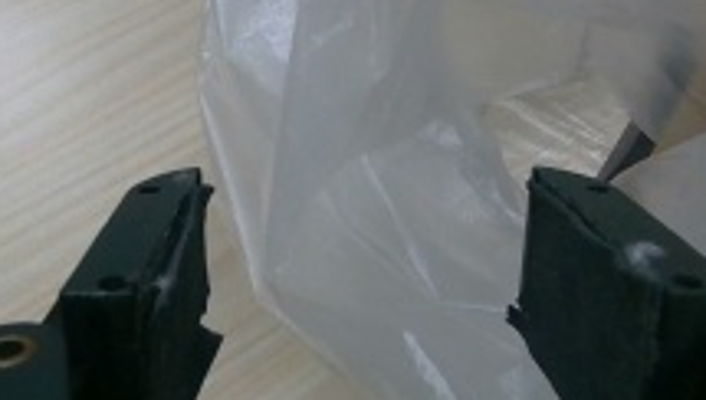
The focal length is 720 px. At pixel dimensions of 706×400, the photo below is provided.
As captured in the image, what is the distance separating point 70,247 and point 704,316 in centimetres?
18.2

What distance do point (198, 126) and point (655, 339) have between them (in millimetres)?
191

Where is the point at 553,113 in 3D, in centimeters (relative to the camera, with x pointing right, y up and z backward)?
(6.6, 2.9, -24.0)

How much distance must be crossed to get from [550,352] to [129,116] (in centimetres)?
18.7

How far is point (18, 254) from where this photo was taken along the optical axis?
0.678ft

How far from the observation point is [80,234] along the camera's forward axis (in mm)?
211

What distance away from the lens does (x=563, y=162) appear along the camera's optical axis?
0.751 feet

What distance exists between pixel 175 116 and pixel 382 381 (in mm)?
124

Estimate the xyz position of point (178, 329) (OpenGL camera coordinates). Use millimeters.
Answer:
(-21, -16, -86)

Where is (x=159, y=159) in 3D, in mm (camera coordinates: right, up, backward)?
(-64, 14, -230)

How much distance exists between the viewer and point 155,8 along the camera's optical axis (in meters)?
0.28

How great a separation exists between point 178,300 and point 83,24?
222 mm

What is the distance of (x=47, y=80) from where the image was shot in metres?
0.25

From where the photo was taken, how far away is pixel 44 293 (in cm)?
19.9

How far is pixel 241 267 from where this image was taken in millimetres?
203

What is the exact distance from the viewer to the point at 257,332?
0.627ft

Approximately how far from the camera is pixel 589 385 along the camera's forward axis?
0.274 feet
